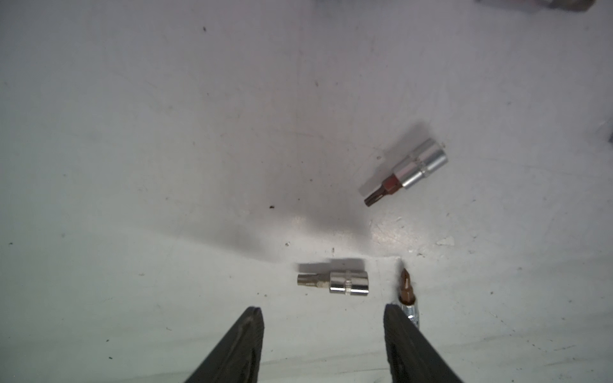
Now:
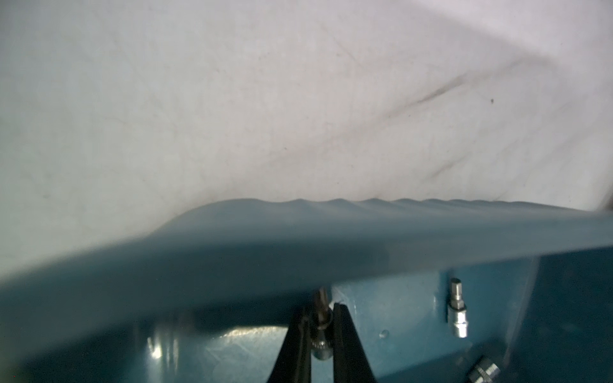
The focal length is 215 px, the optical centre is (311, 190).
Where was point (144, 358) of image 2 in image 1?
out of view
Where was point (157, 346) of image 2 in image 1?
out of view
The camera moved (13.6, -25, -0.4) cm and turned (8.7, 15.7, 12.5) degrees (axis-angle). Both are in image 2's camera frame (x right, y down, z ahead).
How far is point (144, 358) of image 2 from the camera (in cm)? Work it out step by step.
In image 1: out of view, so can't triangulate
Depth: about 7.7 cm
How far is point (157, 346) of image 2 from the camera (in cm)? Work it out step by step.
In image 1: out of view, so can't triangulate
Depth: about 7.8 cm
